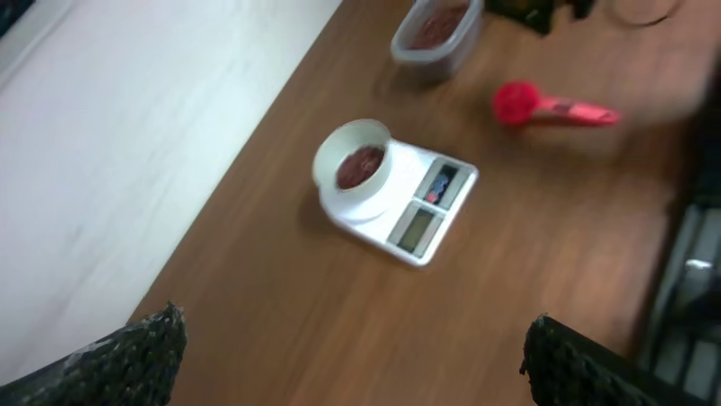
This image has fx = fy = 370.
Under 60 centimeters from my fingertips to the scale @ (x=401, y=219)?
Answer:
Yep
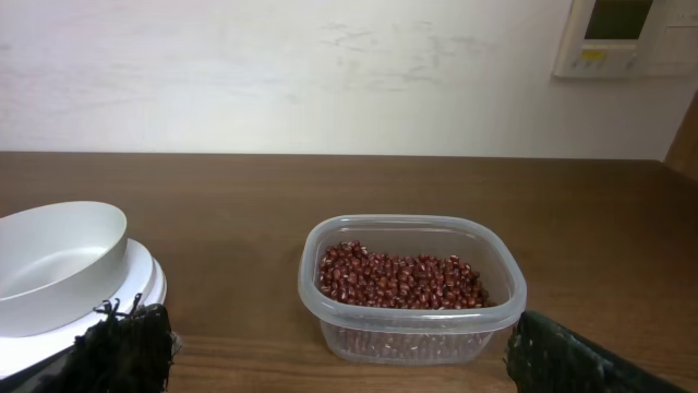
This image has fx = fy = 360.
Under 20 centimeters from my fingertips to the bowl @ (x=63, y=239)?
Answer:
Nope
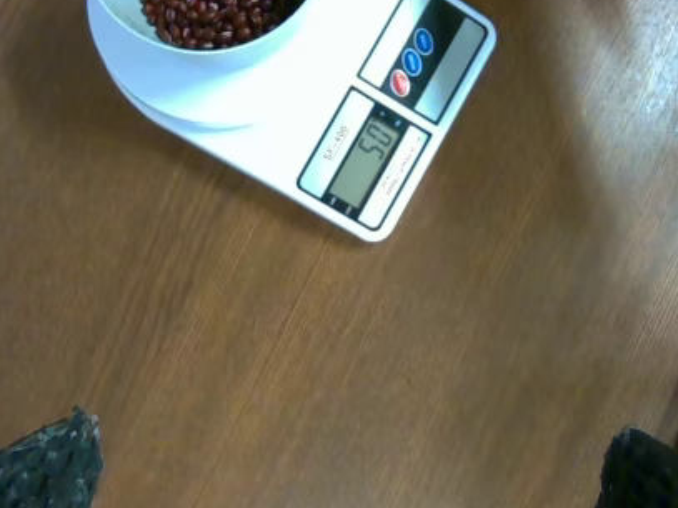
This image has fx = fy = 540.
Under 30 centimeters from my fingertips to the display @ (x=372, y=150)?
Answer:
Yep
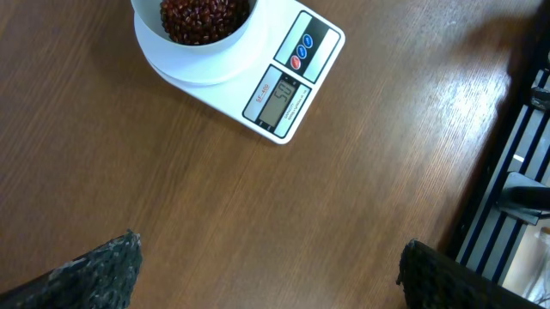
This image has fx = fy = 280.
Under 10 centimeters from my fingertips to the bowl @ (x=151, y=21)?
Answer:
Nope
